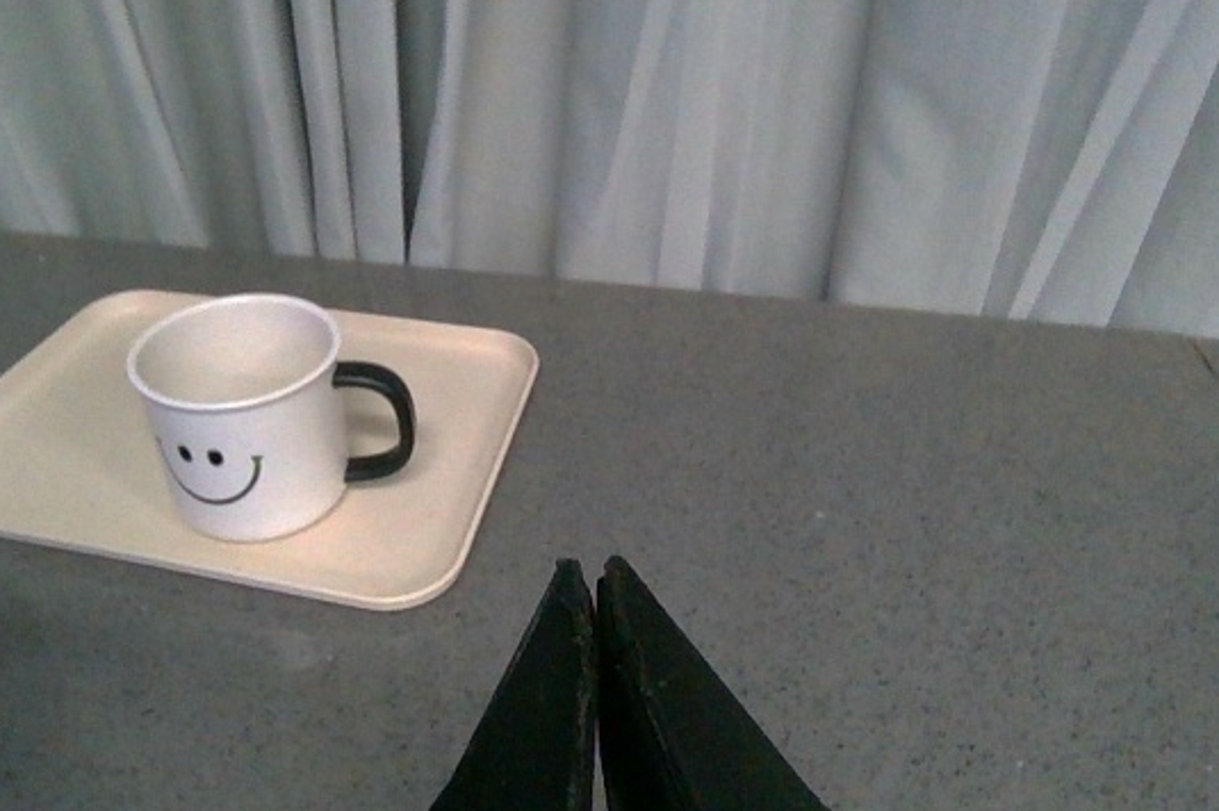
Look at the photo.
width of the mug near x=238, y=377 in meters? Answer in JSON. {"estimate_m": 0.108}
distance from camera to the mug near x=238, y=377 in meters? Answer in JSON. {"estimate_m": 0.469}
